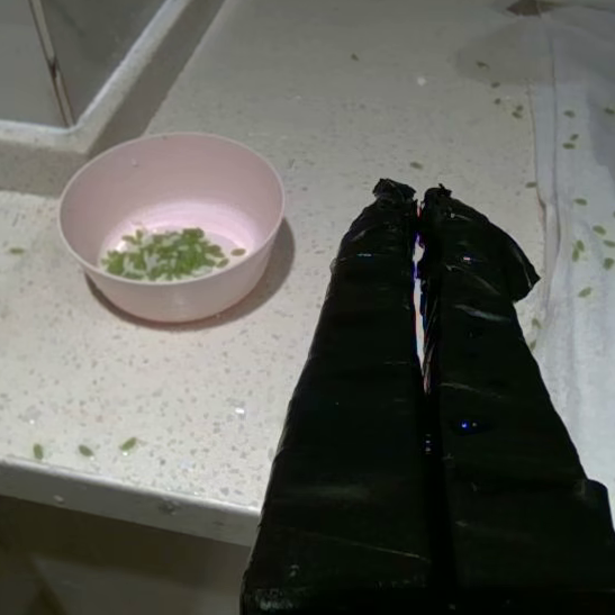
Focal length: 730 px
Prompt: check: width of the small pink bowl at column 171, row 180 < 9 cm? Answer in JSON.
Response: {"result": false}

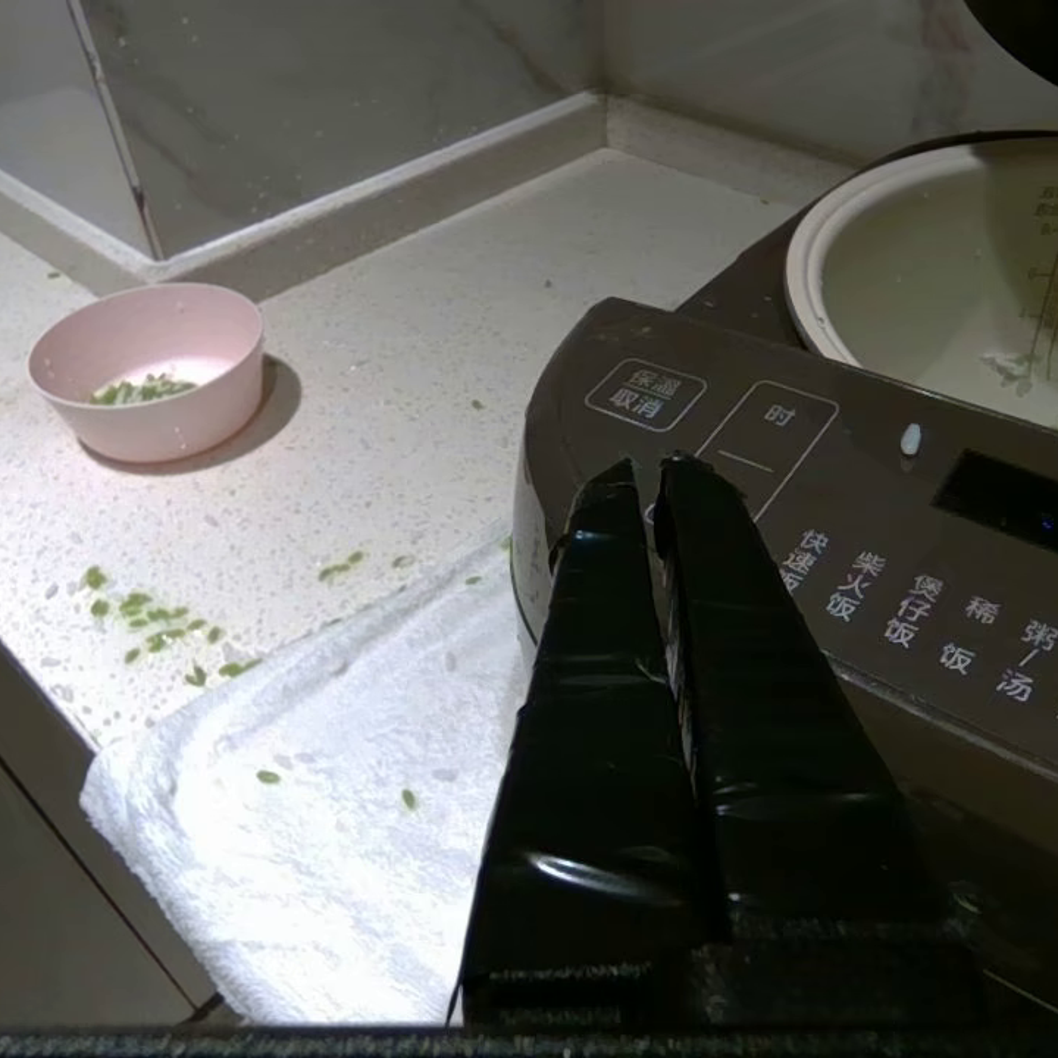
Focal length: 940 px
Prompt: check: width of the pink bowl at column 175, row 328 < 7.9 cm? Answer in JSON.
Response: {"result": false}

